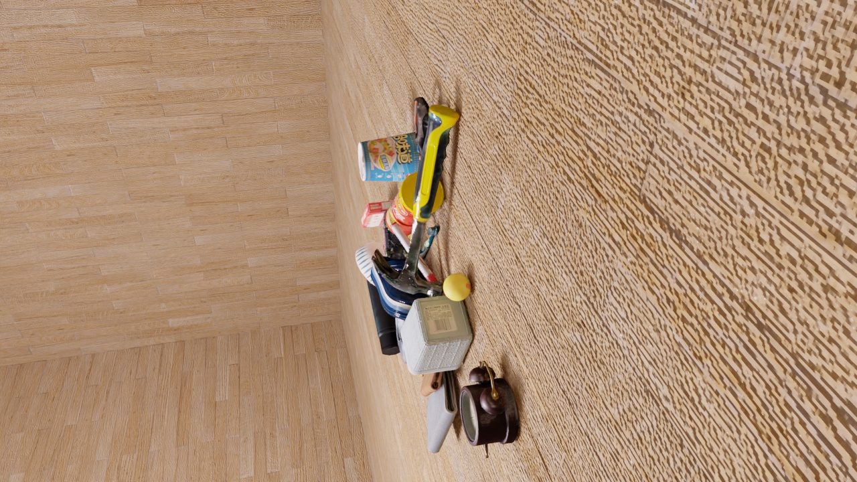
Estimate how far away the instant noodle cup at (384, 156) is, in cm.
111.9
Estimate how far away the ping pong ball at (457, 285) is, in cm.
89.0
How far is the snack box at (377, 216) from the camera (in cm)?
144.1
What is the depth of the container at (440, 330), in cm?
95.7
